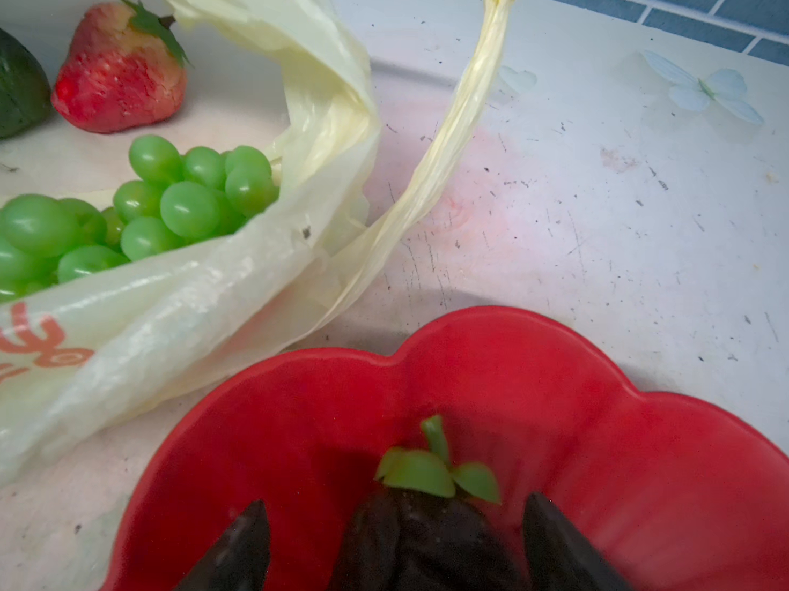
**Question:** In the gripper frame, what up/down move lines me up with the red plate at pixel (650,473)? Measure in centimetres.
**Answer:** 2.4 cm down

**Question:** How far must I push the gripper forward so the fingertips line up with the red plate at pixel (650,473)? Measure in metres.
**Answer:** approx. 0.032 m

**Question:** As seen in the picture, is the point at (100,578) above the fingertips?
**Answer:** no

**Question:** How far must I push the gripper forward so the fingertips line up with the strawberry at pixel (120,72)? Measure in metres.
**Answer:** approx. 0.159 m

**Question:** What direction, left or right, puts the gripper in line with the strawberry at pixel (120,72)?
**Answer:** left

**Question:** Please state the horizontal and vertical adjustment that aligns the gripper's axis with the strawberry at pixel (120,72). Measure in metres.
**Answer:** 0.139 m left / 0.105 m up

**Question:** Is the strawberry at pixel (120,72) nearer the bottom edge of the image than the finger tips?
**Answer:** no

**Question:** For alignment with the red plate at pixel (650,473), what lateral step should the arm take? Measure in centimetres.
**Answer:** 9.7 cm right

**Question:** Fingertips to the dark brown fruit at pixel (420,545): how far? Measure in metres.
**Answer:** approx. 0.013 m

